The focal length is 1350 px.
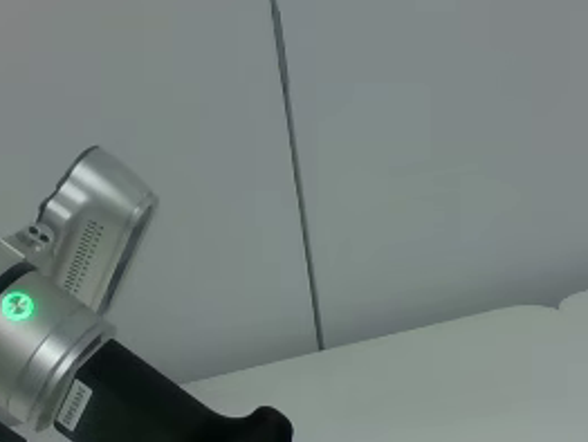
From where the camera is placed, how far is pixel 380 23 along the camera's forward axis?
0.901 meters

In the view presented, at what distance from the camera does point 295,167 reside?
91.7 centimetres

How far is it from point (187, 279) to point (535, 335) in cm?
23.6

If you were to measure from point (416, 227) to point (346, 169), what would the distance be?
0.069 m

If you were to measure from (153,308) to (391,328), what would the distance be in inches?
6.81

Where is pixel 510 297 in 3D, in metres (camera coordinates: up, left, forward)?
(-0.055, -0.157, 0.987)

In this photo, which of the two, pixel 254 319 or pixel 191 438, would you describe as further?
pixel 254 319

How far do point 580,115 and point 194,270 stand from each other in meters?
0.290

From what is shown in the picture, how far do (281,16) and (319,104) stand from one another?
6.5 cm

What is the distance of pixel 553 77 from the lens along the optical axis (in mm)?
943

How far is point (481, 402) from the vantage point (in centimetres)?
81.3

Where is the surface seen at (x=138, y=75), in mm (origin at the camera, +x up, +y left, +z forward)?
(93, 100, 871)

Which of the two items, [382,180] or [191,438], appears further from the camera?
[382,180]

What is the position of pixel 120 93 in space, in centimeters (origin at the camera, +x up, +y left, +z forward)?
(8.2, 11.2, 87.2)

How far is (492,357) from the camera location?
876 mm

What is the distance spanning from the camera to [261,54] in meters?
0.888

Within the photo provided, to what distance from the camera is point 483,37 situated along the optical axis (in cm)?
92.1

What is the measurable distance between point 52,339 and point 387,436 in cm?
29.1

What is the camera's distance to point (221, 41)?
2.880ft

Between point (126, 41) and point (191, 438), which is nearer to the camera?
point (191, 438)

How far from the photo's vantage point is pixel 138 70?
2.857 feet
